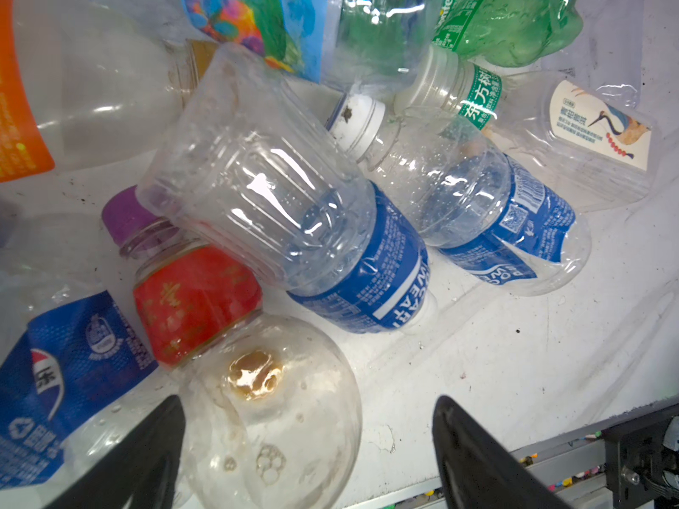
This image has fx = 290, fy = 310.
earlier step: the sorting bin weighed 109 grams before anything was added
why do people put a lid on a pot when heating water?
it traps heat so the water boils faster.
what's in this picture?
a bunch of empty drink containers lying on a pale surface, with the dark tips of a gripper at the bottom edge.
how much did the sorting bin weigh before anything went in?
it weighed 109 grams.
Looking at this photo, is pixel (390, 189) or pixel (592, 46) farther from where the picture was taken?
pixel (592, 46)
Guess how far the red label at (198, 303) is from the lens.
approximately 4.3 inches
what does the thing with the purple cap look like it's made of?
it looks like it's made of clear plastic.
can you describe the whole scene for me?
several used bottles are scattered over a whitish surface with faint grey marbling, some with blue, red or orange labels. two dark gripper fingers reach in from the bottom. in the lower right corner there's a metal rail and some black hardware.
